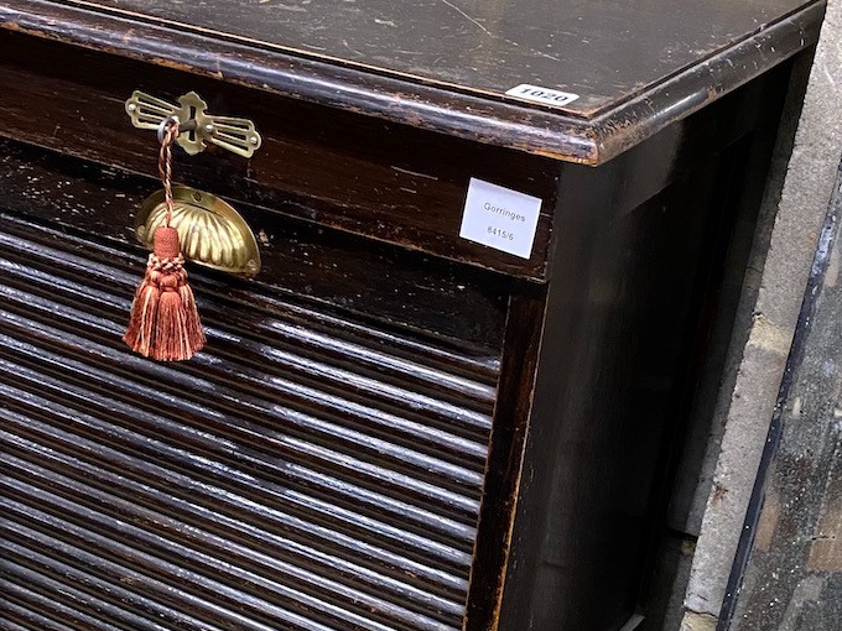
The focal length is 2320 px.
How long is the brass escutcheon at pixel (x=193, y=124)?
0.09 metres.
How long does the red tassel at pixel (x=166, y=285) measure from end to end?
0.15 metres.
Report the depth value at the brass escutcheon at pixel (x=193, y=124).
1.41 metres.
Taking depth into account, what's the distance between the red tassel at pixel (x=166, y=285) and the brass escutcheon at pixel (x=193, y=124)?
0.10 metres.
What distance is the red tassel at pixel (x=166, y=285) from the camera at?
1.42 metres.
